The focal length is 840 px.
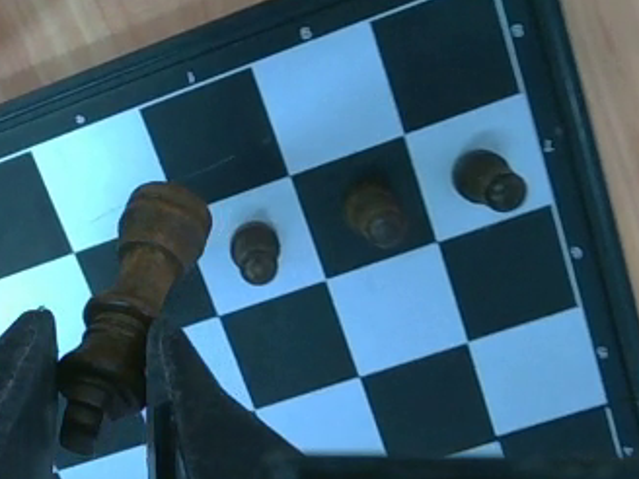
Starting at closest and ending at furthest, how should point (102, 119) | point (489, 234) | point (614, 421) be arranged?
point (102, 119)
point (489, 234)
point (614, 421)

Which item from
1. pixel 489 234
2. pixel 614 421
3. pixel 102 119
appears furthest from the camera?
pixel 614 421

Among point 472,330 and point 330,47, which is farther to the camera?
point 472,330

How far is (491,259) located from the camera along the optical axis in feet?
0.90

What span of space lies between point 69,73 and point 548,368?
0.592 feet

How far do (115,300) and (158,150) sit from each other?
0.377ft

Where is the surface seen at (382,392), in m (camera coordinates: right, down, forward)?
(0.019, 0.050, 0.283)

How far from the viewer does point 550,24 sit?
0.26 m

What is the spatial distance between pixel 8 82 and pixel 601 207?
0.611ft

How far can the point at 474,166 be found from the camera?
0.841ft

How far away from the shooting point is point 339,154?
25.8 centimetres

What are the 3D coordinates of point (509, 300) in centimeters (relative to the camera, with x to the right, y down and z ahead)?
(5.7, 1.9, 28.0)

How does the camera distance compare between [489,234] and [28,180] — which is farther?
[489,234]

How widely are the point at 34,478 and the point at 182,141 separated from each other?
0.16 metres

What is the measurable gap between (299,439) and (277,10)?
0.14 m

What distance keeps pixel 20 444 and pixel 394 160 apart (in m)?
0.18

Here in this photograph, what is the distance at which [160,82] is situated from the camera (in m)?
0.24

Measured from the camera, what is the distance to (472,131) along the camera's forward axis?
0.26 meters

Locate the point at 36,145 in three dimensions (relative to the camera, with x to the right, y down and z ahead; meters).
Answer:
(-0.086, -0.029, 0.244)

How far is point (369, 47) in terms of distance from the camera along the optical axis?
0.25 m

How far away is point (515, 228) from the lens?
273 millimetres

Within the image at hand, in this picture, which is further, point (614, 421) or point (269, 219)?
point (614, 421)

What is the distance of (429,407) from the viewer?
0.29 m
